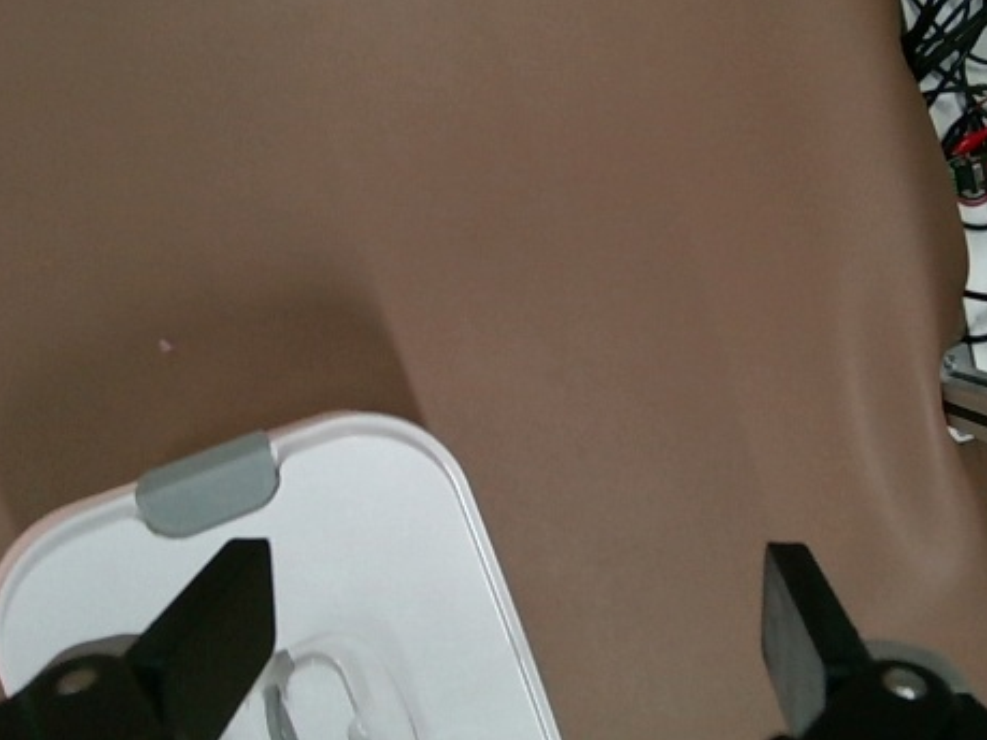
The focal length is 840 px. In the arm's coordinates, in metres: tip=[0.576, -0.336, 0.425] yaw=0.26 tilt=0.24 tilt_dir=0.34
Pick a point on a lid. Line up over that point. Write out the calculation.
Lid: pixel (403, 676)
Going straight down, the gripper lands at: (408, 324)
Gap right in the picture ≈ -0.017 m
Gap up in the picture ≈ -0.167 m
Picture right, in the arm's axes = (cos(yaw), sin(yaw)) = (cos(0.26), sin(0.26)) = (0.966, 0.257)
Picture up, in the arm's axes = (-sin(yaw), cos(yaw)) = (-0.257, 0.966)
Move = gap right · picture right + gap up · picture up = -0.017 · (0.966, 0.257) + (-0.167) · (-0.257, 0.966) = (0.026, -0.166) m
Target = tip + move = (0.576, -0.336) + (0.026, -0.166) = (0.602, -0.502) m
Distance to move = √(0.026² + (-0.166)²) = 0.168 m
Lined up to begin with (within 0.02 m)? 0.168 ≥ 0.02, so no
